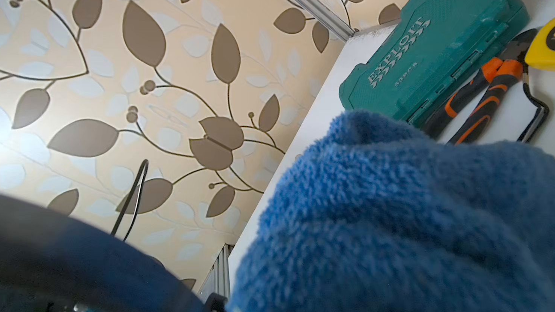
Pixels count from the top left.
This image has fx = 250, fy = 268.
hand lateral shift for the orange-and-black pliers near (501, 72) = right 0.23 meters
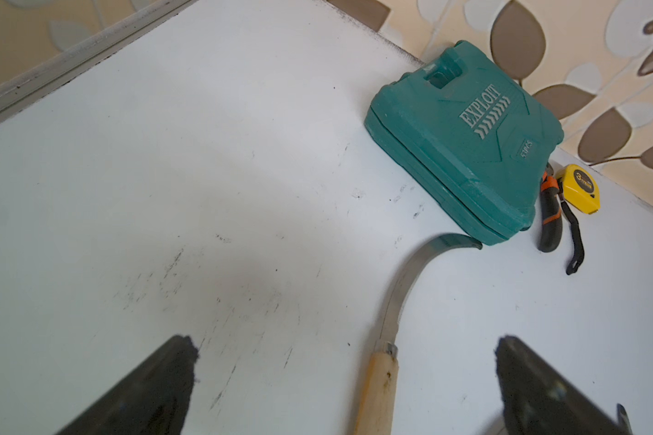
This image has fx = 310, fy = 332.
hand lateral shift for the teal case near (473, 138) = right 0.14 meters
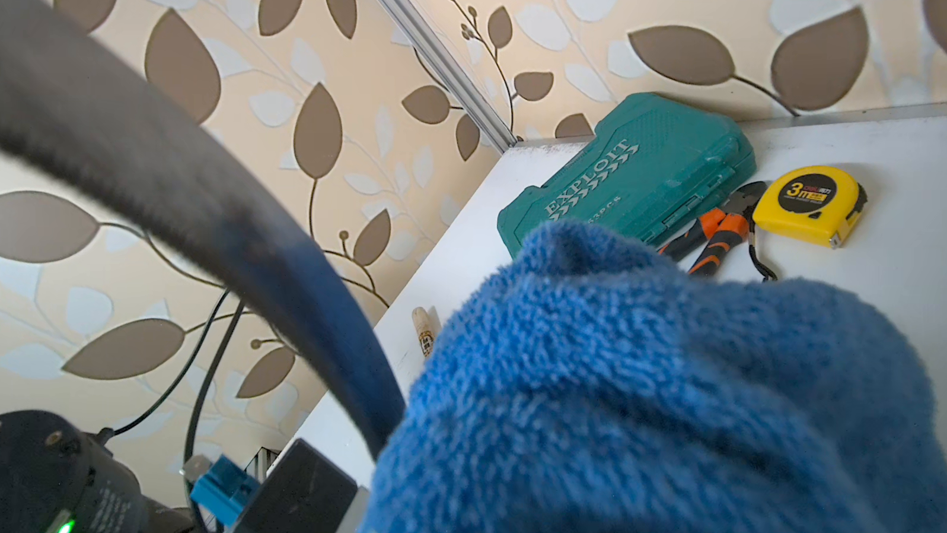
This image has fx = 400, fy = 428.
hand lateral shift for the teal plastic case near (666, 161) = right 0.20 meters
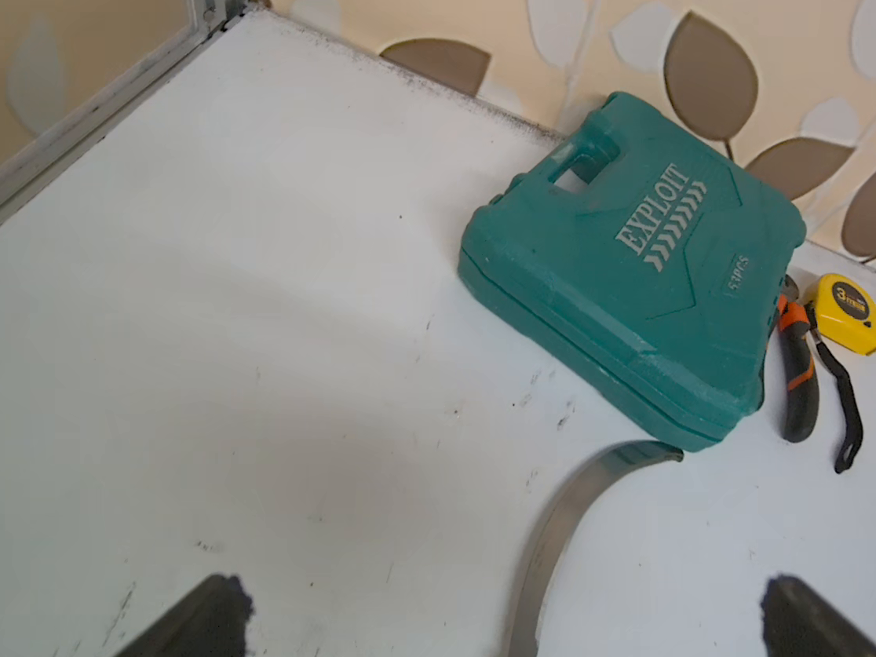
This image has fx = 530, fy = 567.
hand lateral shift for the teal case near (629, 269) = right 0.08 meters
